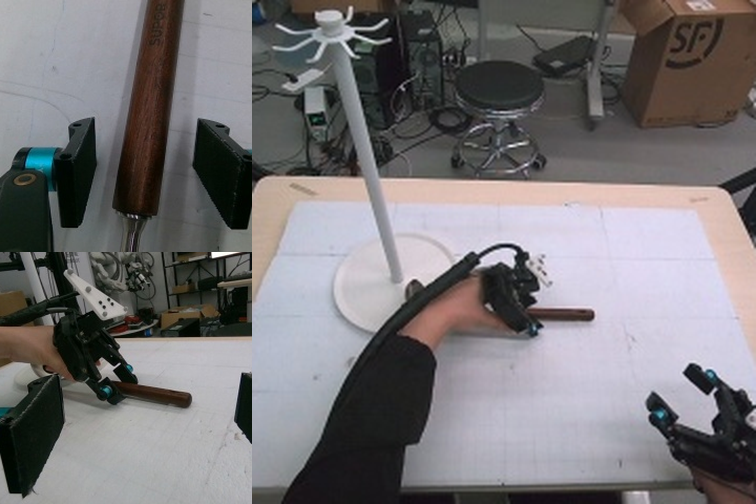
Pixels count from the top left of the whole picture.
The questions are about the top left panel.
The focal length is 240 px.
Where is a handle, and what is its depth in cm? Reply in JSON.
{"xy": [150, 106], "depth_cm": 8.5}
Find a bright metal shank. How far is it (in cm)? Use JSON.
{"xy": [131, 238], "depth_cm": 8.1}
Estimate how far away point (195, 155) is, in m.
0.11
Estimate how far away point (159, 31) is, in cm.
9.3
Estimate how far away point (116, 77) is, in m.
0.12
